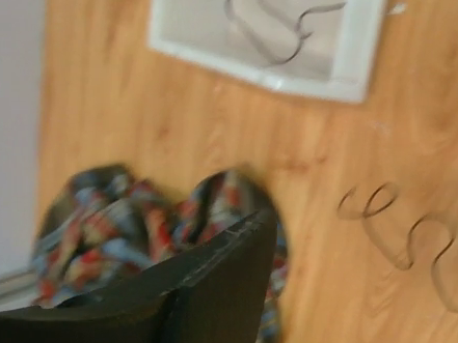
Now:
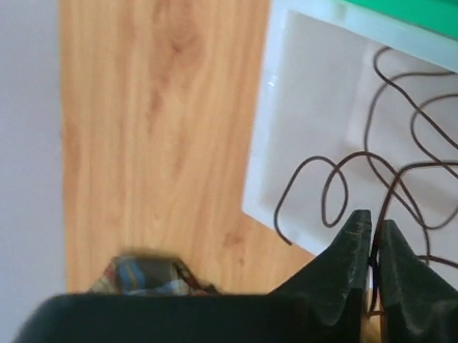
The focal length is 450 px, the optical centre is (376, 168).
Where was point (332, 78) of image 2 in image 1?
out of view
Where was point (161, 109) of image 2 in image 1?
[114, 40]
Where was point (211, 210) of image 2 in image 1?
[147, 113]
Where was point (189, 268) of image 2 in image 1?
[131, 169]
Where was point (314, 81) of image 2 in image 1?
out of view
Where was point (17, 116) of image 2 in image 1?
[6, 61]
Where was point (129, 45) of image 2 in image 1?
out of view
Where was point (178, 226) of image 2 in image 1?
[123, 135]
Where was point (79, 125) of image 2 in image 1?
[54, 72]
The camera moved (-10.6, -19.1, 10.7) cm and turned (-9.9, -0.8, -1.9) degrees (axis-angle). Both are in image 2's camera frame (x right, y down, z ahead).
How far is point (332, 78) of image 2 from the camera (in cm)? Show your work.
In image 1: out of view, so can't triangulate
Depth ≈ 24.0 cm
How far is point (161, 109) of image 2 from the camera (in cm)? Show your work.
In image 1: (114, 40)
Lens distortion: small
Corrected for the turn = (114, 40) rotated by (9.9, 0.8, 1.9) degrees = (111, -57)
Parallax in y = -57 − 109 = -166 px
Pixels from centre = -57 − 168 = -225 px
Depth = (focal length × move down − pixels from centre × move ahead) / parallax = (450 × (-19.1) − (-225) × 10.7) / (-166) = (-8595 − (-2407.5)) / (-166) = -6187.5 / (-166) = 37.3 cm
